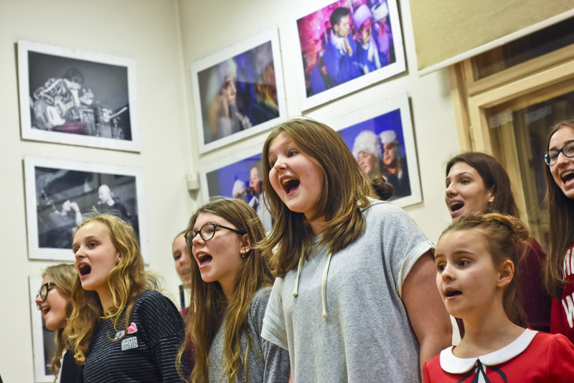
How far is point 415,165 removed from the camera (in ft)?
20.5

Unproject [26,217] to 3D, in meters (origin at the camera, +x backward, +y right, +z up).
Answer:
(-7.20, -2.54, -0.25)

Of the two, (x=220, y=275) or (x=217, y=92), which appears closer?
(x=220, y=275)

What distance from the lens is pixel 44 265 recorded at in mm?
7184

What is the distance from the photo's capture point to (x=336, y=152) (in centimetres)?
294

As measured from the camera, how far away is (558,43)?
532cm

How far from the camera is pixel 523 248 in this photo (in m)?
3.14

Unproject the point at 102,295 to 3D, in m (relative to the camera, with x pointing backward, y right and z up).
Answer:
(-4.42, -1.10, -0.62)

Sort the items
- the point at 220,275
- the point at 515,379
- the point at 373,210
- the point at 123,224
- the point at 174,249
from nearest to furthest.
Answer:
the point at 515,379
the point at 373,210
the point at 220,275
the point at 123,224
the point at 174,249

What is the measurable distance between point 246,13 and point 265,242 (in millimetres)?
5444

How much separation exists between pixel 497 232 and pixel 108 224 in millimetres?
2665

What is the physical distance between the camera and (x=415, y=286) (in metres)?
2.58

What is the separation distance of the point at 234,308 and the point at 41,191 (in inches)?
170

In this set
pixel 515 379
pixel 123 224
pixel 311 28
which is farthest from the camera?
pixel 311 28

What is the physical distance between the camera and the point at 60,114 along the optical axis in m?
7.67

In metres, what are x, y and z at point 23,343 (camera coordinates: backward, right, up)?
(-6.91, -2.46, -1.42)

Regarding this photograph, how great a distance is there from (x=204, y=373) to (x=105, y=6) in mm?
5787

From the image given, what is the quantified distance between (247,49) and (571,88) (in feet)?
12.2

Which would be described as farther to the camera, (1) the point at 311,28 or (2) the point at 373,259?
(1) the point at 311,28

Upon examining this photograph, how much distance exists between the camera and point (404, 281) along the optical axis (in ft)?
8.53

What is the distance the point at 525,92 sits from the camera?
555cm

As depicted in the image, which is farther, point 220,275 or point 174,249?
point 174,249

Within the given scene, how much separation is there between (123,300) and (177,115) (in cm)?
464
